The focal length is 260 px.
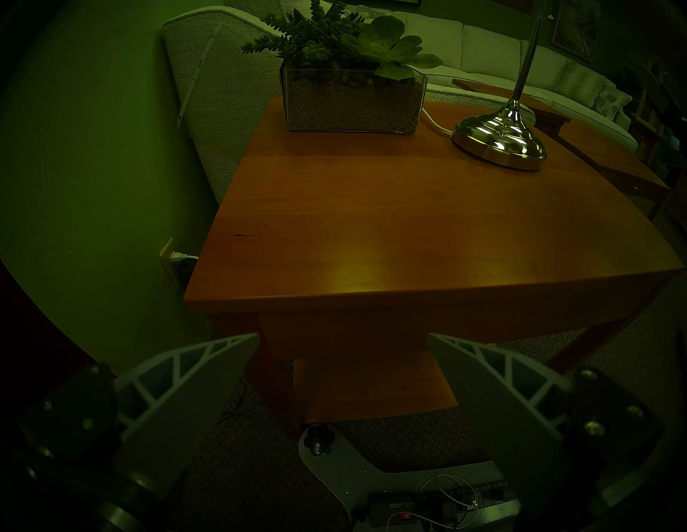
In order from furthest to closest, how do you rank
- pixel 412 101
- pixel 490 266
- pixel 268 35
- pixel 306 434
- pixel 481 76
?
pixel 481 76 > pixel 306 434 > pixel 268 35 > pixel 412 101 > pixel 490 266

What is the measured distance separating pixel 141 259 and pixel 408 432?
0.790 metres

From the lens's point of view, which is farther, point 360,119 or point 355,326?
point 360,119

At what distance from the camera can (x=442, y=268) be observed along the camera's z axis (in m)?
0.198

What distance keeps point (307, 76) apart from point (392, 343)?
35.1cm

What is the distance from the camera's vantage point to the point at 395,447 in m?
0.649

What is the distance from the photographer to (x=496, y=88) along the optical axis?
2.890 feet

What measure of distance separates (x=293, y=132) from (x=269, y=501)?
0.796m

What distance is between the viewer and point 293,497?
551mm

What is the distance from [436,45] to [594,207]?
2.548 metres

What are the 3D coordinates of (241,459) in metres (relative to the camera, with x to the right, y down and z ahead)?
(-0.260, 0.495, 0.602)

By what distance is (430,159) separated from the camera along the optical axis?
0.337m

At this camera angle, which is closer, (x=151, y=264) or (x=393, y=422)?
(x=151, y=264)

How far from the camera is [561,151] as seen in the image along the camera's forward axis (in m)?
0.432

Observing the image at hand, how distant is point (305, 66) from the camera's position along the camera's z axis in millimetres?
321

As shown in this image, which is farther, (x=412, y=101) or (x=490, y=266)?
(x=412, y=101)

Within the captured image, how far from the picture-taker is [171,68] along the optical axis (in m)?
0.515

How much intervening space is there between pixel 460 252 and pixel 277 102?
49.8cm

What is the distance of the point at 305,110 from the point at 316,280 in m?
0.295

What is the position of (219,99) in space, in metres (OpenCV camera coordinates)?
(-0.287, -0.393, 0.550)

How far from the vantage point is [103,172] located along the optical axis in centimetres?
38.4

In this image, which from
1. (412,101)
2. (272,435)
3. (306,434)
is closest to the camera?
(412,101)

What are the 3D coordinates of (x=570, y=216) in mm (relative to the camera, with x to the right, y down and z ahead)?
(266, -60, 267)
